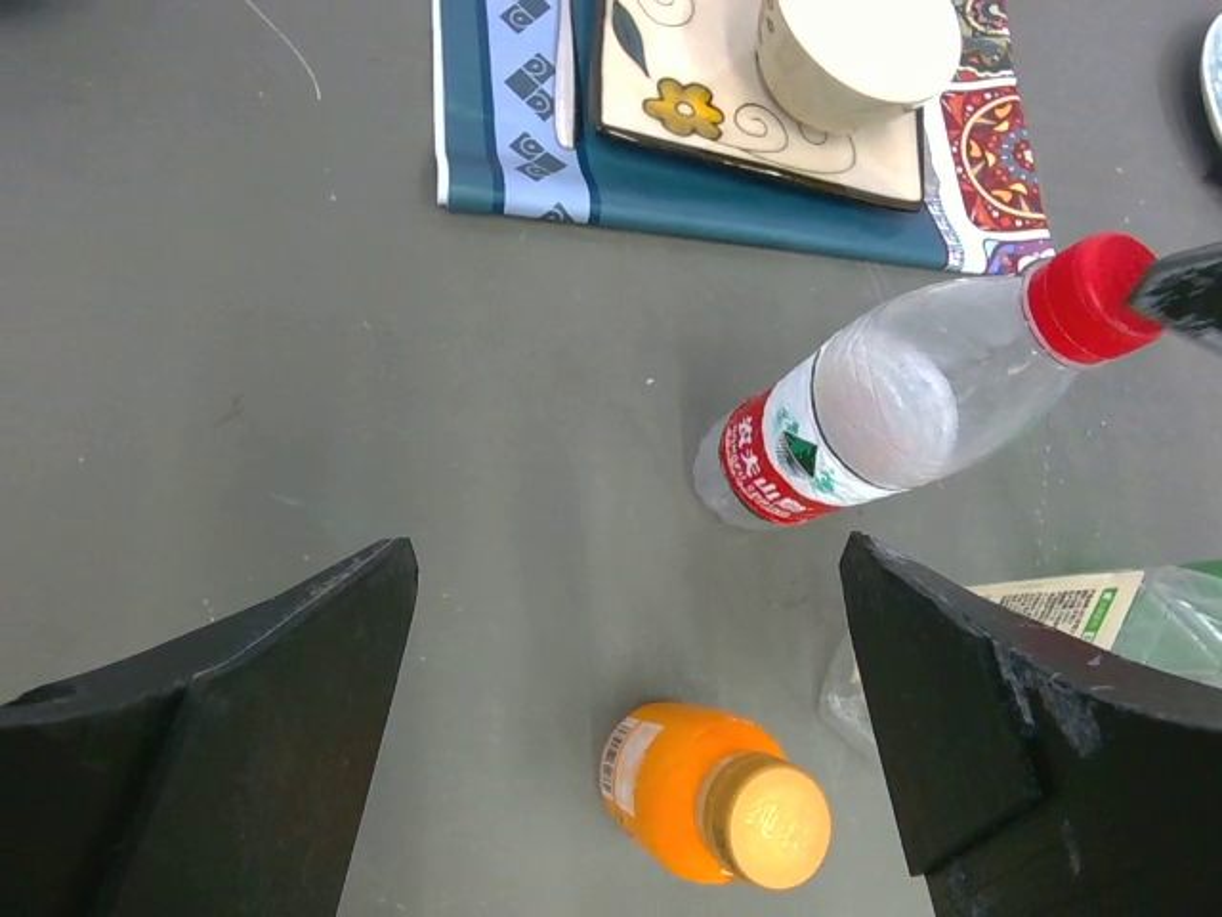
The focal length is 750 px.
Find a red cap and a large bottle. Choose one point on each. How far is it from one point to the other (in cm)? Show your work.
Red cap: at (1079, 310), depth ≈ 18.3 cm
Large bottle: at (940, 373), depth ≈ 22.7 cm
Offset across the image ≈ 1.9 cm
Depth offset = 22.7 - 18.3 = 4.4 cm
Straight-line distance = sqrt(offset across the image^2 + depth offset^2) = sqrt(1.9^2 + 4.4^2) = 4.8 cm
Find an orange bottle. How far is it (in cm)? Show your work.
Location: (707, 791)
Edge pixels: (659, 861), (770, 737)
Size in the image = sqrt((770 - 659)^2 + (861 - 737)^2) = 166 px
Real size ≈ 6.1 cm
Distance from the camera = focal length * real size / size in the image = 750 * 6.1 / 166 = 27.6 cm
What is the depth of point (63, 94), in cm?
34.0
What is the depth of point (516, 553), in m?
0.354
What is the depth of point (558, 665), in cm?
34.8
